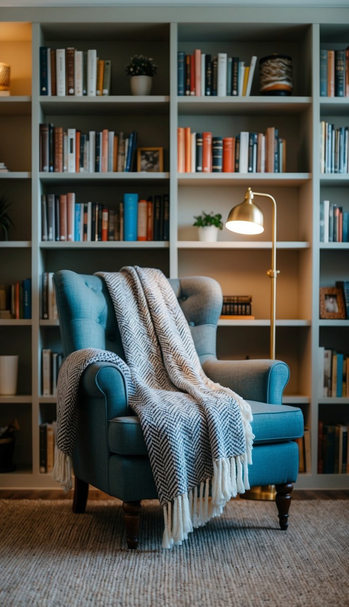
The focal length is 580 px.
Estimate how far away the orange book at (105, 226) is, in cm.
317.4
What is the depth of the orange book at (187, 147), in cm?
315.4
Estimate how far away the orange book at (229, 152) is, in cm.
317.4
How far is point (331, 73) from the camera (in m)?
3.127
